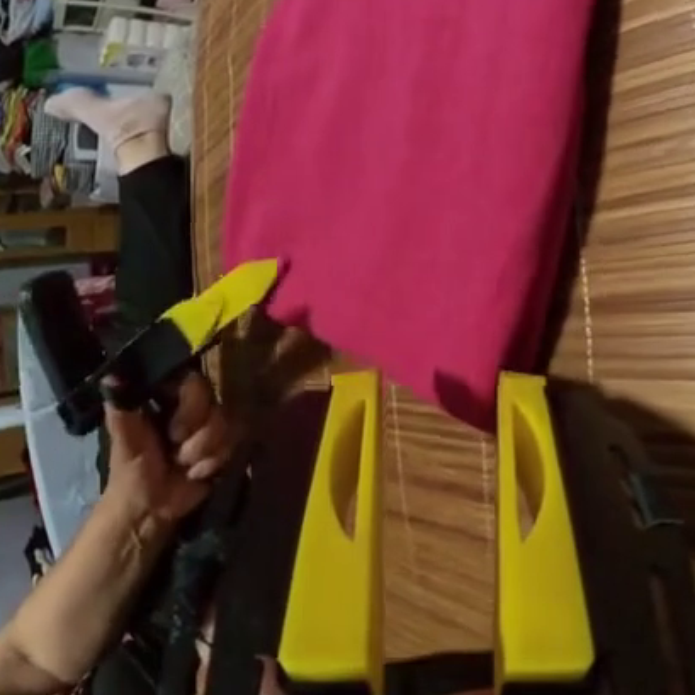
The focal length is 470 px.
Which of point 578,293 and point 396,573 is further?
point 396,573

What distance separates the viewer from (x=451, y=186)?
237 mm

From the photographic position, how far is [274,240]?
0.389 meters

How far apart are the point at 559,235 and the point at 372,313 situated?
13.7 cm

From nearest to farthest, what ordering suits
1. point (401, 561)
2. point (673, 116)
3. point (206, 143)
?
1. point (673, 116)
2. point (401, 561)
3. point (206, 143)

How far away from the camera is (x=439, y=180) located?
24.5 cm

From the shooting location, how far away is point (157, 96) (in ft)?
2.877

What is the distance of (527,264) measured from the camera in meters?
0.198

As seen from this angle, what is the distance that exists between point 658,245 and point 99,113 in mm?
1049

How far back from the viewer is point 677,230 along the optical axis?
0.155 metres

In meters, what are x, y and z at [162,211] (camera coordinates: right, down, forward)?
(-0.316, -0.229, 0.772)

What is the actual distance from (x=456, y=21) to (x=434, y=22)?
0.061 feet

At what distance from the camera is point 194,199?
60.3 cm

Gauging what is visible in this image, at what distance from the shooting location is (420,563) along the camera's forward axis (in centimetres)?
30.9

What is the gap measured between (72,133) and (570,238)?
10.129 feet

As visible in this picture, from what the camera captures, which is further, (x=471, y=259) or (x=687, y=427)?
(x=471, y=259)

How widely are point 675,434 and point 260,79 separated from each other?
0.401 meters

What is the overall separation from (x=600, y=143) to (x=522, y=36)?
0.210 feet

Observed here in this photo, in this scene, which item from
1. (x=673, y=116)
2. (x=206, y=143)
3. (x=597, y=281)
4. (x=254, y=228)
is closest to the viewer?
(x=673, y=116)

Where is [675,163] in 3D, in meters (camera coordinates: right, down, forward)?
(0.125, -0.077, 0.151)

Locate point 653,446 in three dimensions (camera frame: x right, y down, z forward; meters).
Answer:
(0.129, 0.040, 0.170)

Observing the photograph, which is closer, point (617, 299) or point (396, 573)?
point (617, 299)

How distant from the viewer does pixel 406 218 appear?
0.268 metres
